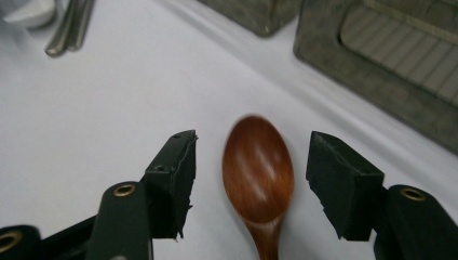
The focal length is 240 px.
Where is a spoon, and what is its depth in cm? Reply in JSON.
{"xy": [258, 176], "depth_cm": 13.1}
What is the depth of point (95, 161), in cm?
16.4
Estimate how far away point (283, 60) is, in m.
0.192
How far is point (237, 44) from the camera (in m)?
0.207
